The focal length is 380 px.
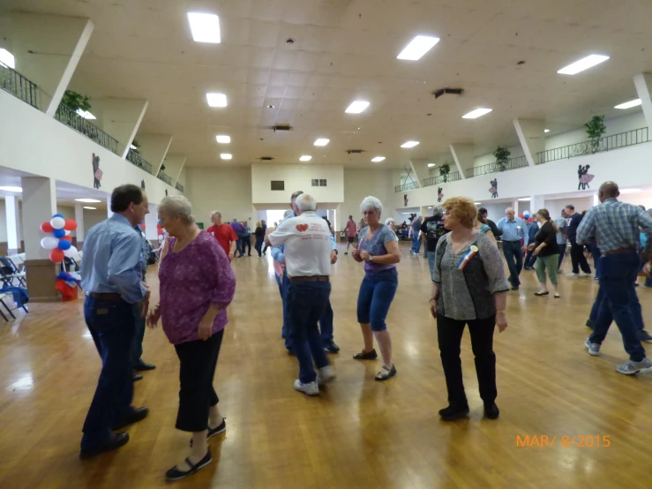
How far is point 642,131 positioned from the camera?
1425cm

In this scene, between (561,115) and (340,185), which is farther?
(340,185)

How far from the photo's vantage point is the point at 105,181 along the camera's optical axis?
9.59m

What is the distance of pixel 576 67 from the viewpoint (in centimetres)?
963

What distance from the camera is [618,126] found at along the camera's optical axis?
15.2 meters

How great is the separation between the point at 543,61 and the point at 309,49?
573cm

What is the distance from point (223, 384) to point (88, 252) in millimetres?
1529

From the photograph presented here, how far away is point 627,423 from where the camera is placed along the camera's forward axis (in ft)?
7.72

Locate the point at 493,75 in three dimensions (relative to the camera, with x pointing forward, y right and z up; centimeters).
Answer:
(1003, 448, 451)

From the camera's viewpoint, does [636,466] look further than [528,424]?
No

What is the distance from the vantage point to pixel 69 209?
2130 centimetres

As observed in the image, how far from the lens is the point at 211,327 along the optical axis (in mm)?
1873

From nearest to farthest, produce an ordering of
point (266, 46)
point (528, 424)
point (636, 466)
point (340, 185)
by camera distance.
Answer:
1. point (636, 466)
2. point (528, 424)
3. point (266, 46)
4. point (340, 185)

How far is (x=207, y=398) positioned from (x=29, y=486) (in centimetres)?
95

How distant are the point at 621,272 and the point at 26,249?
28.3ft

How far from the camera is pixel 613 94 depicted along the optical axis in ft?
39.2

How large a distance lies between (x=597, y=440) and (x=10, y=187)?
43.4ft

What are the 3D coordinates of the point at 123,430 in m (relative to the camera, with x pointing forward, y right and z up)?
(2.41, -1.30, -1.19)

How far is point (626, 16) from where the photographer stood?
714 centimetres

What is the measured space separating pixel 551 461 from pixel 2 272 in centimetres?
777

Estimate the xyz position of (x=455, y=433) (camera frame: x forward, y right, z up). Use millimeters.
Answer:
(2293, 792, -1156)

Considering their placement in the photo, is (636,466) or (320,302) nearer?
(636,466)

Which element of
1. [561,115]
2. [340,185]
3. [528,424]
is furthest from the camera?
[340,185]
